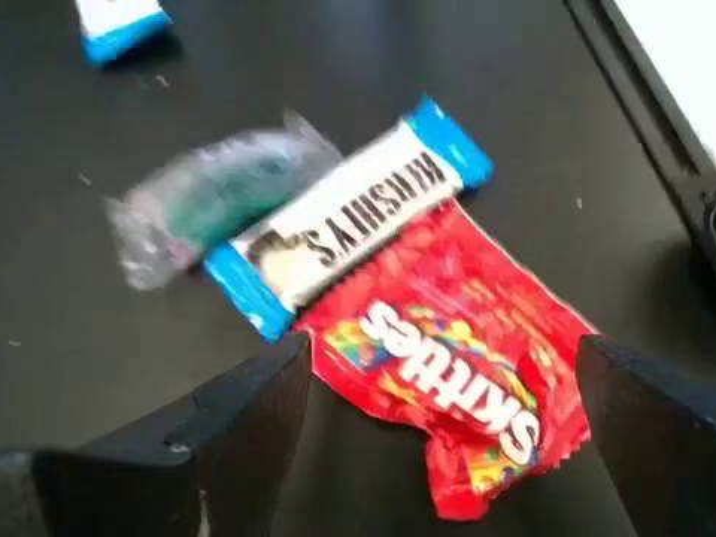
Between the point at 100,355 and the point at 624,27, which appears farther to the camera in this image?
the point at 624,27

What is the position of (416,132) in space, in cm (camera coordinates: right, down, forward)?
(2.0, -4.6, 16.3)

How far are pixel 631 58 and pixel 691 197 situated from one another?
6.3 centimetres

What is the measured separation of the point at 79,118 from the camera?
186mm

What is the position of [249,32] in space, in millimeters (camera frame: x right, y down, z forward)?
(-43, -96, 198)

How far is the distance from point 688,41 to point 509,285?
0.136m

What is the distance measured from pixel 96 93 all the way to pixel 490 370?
6.96 inches

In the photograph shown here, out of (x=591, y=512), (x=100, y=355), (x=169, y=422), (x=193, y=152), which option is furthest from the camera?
(x=193, y=152)

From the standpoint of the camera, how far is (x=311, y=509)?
0.131 metres

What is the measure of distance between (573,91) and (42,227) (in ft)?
0.645

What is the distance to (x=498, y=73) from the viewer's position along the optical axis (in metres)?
0.184

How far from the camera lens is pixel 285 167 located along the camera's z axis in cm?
15.9

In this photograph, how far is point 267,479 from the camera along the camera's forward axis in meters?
0.083

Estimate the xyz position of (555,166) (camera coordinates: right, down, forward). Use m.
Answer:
(0.070, -0.036, 0.167)

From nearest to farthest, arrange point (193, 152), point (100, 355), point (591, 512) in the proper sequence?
point (591, 512), point (100, 355), point (193, 152)

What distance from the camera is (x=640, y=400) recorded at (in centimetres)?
7.8

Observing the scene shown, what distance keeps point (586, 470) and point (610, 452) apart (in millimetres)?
51

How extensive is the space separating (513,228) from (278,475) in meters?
0.109

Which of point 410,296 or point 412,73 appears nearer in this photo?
point 410,296

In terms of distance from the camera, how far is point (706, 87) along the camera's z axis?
0.177 metres

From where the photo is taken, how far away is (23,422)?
0.145 meters

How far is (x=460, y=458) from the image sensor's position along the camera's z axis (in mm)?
120

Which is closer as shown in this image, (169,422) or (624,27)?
(169,422)
